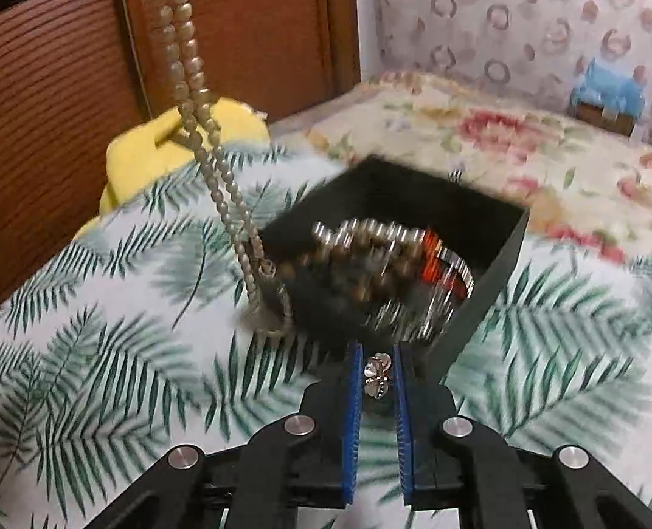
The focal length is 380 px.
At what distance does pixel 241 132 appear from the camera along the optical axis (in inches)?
28.23

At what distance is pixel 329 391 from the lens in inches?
3.76

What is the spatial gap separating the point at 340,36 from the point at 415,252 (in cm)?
138.1

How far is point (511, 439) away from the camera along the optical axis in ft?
0.526

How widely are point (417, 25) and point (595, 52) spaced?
1005mm

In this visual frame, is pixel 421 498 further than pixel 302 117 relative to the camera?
No

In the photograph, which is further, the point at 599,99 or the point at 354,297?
the point at 599,99

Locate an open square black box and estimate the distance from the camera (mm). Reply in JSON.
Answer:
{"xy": [502, 265], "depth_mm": 191}

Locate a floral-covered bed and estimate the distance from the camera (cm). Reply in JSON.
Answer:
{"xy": [531, 148], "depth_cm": 90.9}

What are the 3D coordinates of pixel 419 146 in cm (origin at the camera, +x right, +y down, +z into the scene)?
(24.8, -32.2, 95.5)

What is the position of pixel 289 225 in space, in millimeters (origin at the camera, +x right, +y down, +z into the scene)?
(-23, -25, 240)

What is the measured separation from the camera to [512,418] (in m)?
0.169

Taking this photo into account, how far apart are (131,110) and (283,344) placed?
879 mm

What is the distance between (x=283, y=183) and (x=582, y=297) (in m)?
0.287

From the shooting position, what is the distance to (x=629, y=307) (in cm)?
19.3

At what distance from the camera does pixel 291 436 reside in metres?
0.076

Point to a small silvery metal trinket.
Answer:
(378, 376)

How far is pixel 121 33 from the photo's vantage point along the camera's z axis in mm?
690

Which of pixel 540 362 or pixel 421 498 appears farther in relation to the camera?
pixel 540 362

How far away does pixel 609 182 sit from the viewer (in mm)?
763
